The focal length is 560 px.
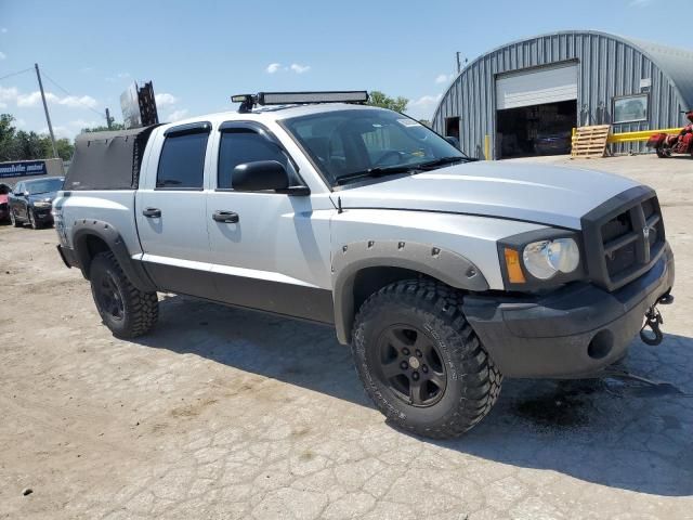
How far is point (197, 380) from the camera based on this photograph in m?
4.26

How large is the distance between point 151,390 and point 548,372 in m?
2.90

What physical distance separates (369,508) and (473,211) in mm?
1486

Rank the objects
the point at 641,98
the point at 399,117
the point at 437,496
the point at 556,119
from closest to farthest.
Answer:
the point at 437,496, the point at 399,117, the point at 641,98, the point at 556,119

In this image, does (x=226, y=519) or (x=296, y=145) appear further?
(x=296, y=145)

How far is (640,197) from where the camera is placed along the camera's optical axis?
3.04 m

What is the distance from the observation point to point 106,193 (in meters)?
4.96

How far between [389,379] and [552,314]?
105 centimetres

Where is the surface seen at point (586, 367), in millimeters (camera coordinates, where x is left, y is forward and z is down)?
(-1123, 2600, 505)

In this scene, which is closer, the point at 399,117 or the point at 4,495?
the point at 4,495

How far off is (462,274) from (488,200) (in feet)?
1.31

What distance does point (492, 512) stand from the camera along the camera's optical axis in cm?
245

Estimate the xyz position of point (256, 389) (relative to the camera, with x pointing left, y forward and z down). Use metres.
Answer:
(0.65, 4.01, 0.93)

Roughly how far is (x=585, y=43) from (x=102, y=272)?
21.0 m

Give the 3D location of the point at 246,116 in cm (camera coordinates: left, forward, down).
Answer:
(70, 390, -101)

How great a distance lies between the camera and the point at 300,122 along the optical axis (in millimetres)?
3717

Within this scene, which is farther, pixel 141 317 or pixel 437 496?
pixel 141 317

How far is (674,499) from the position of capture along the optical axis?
7.96 ft

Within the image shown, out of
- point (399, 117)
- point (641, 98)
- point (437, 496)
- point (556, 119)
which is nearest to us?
point (437, 496)

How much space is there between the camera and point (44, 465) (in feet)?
10.7

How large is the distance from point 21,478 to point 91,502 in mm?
608

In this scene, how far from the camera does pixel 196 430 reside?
3482 mm

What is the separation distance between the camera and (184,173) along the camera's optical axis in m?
4.29
